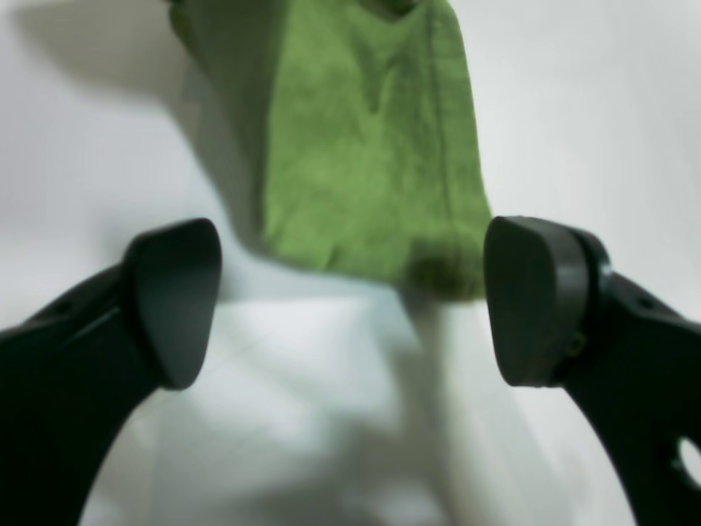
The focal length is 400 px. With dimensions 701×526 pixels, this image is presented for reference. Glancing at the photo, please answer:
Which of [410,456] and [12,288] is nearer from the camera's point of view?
[410,456]

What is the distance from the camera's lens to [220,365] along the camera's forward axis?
0.162m

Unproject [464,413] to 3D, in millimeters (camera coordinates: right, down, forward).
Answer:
(38, 51, 132)

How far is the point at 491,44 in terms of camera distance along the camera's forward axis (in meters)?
0.194

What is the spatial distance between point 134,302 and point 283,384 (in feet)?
0.291

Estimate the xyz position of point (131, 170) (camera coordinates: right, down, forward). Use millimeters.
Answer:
(-120, -50, 221)

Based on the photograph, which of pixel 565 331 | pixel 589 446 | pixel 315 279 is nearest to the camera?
pixel 565 331

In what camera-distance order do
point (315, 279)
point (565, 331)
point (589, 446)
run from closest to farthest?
point (565, 331) → point (589, 446) → point (315, 279)

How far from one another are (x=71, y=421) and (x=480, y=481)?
11.4cm

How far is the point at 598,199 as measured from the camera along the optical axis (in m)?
0.152

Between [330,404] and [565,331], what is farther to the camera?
[330,404]

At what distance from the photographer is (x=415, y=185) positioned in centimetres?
16.1

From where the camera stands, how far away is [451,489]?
125 millimetres

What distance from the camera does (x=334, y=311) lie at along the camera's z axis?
0.158m

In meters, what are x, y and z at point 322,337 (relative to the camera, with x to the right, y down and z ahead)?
(-0.011, 0.029, 0.156)

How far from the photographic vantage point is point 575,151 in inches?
6.38

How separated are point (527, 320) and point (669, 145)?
0.132 meters

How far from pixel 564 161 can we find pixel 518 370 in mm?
117

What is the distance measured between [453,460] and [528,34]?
0.195 meters

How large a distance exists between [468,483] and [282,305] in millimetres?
94

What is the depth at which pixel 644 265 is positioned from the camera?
13.8cm

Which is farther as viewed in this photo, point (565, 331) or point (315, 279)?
point (315, 279)

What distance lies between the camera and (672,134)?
0.155 metres
